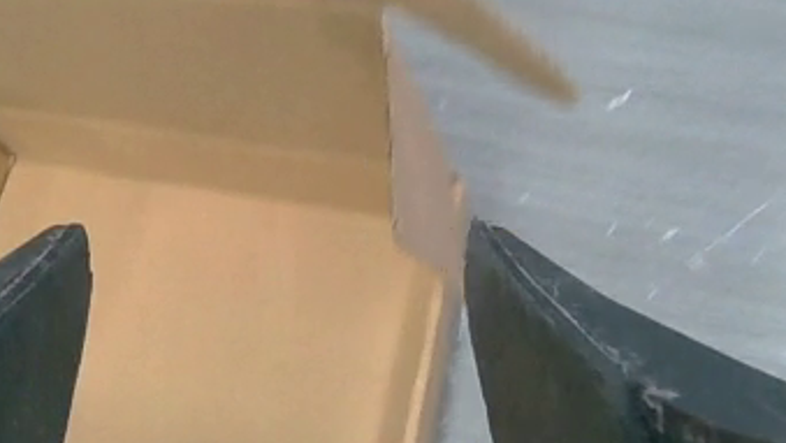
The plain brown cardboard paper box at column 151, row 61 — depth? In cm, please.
31.7

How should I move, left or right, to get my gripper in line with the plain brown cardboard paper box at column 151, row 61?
left

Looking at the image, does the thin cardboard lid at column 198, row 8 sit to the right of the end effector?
No

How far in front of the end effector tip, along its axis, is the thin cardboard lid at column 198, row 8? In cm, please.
11.0

